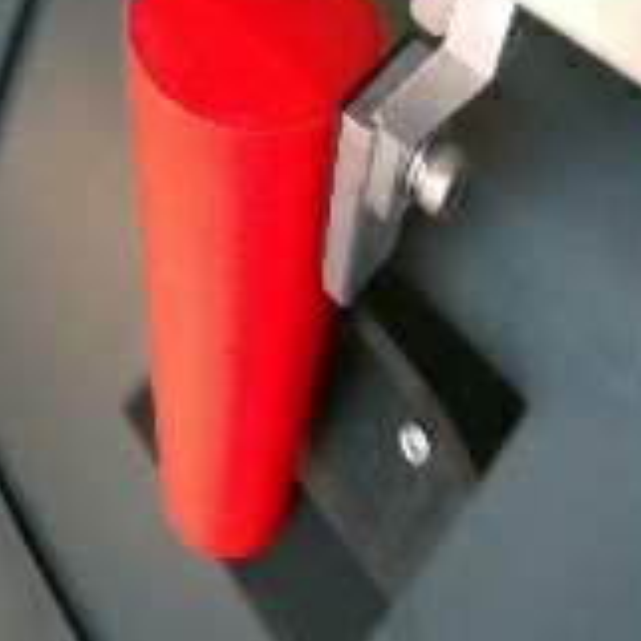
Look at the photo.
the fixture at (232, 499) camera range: 193 millimetres.
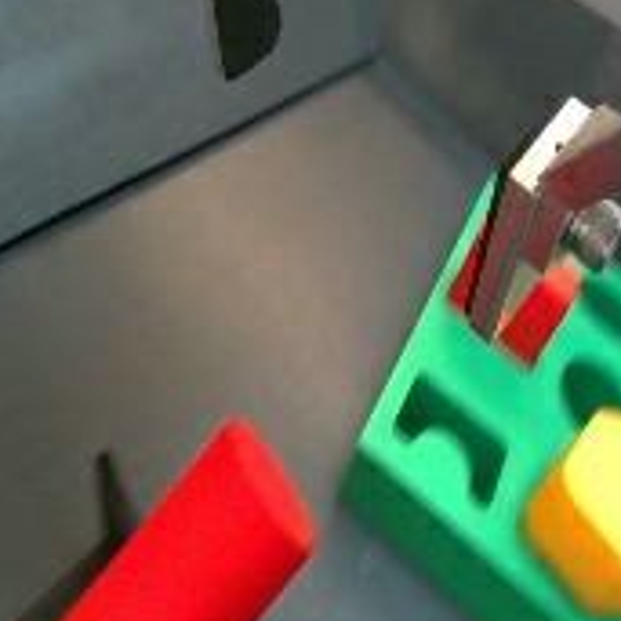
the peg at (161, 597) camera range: 198 millimetres.
